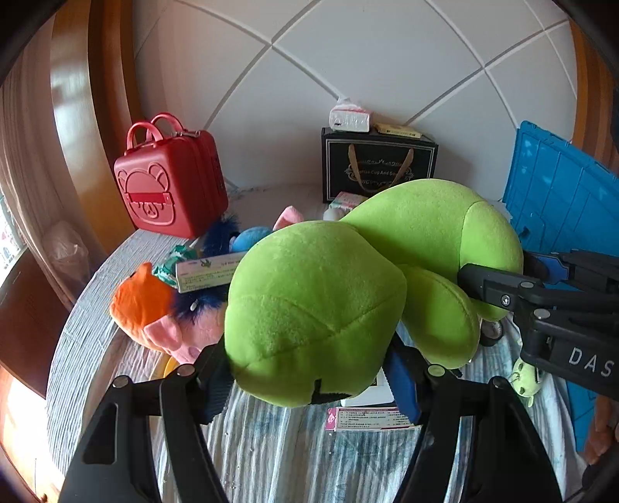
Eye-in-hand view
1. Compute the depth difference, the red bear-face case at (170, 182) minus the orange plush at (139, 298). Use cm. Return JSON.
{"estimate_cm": 15.1}
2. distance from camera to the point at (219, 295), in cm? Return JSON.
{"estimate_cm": 24.2}
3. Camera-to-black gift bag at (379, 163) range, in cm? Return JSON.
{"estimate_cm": 48.6}
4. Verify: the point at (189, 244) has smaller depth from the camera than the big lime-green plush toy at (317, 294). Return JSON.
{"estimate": false}
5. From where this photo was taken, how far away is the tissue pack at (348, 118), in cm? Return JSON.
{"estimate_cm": 43.4}
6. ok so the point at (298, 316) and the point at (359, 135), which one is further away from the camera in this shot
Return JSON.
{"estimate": "point at (359, 135)"}
